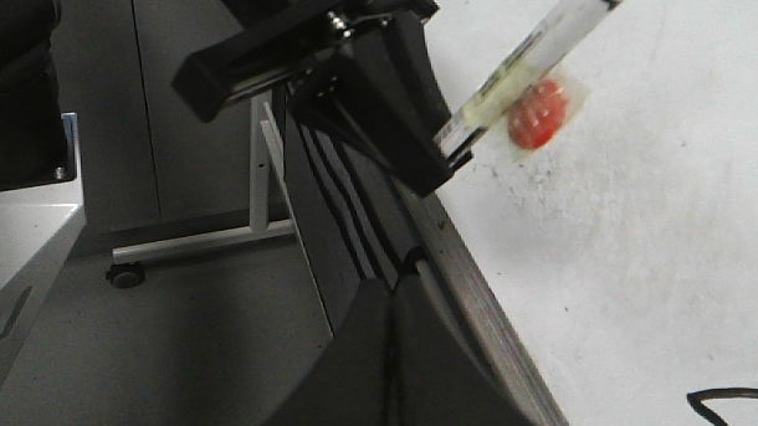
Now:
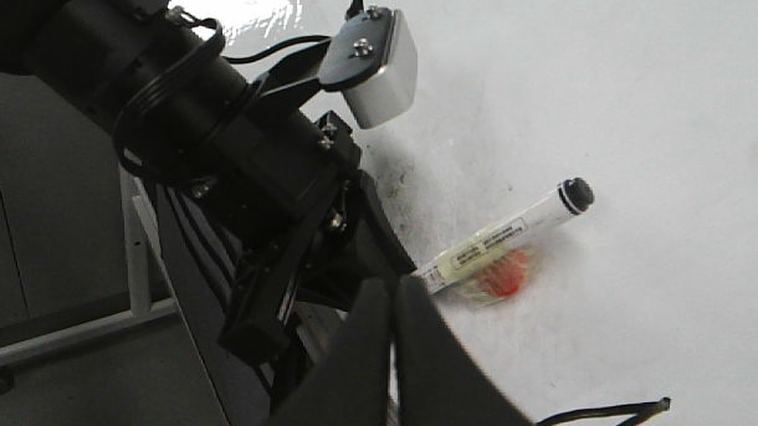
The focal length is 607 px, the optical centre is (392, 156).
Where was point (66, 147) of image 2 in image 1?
hidden
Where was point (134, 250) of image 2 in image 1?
[258, 171]
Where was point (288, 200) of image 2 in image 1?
moved
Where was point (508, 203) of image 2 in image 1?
[679, 159]
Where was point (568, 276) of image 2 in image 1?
[746, 246]
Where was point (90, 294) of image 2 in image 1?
[215, 207]
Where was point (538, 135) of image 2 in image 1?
[725, 88]
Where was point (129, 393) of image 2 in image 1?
[243, 301]
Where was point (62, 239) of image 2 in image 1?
[196, 153]
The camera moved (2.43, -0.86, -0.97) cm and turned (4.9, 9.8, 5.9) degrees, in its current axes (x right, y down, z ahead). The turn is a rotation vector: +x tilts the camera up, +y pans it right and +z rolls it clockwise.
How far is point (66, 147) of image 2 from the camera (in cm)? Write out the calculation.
Match in image 1: hidden, so can't triangulate
Depth by eye ≈ 101.2 cm
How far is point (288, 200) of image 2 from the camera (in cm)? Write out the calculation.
Match in image 1: it moved, so can't triangulate
Depth by eye ≈ 25.3 cm
